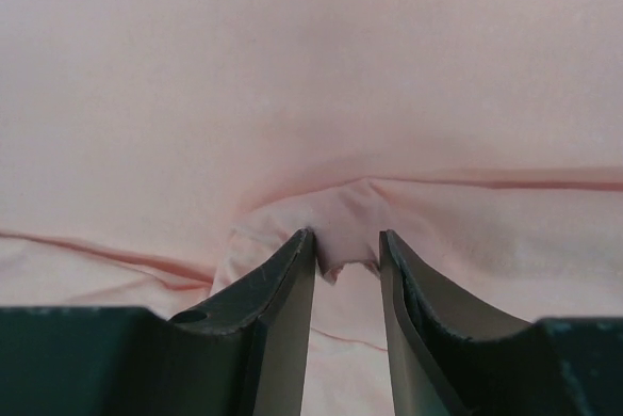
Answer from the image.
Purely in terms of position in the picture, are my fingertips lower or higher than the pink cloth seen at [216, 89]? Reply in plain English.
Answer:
In the picture, the fingertips appear lower than the pink cloth seen at [216, 89].
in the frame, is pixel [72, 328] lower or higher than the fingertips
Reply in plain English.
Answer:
In the frame, pixel [72, 328] appears lower than the fingertips.
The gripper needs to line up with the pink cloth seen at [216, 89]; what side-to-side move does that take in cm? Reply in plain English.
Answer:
That's 5.3 cm left.
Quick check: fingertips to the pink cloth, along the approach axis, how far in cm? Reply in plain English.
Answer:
5.9 cm.
